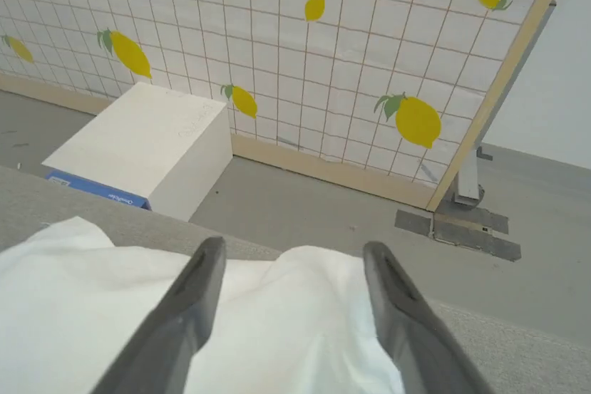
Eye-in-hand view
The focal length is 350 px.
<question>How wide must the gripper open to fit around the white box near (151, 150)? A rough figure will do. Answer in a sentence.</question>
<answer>The breadth of the white box near (151, 150) is about 27 cm.</answer>
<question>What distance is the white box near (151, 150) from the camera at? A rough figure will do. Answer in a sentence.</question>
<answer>The white box near (151, 150) lies at roughly 63 cm from the camera.</answer>
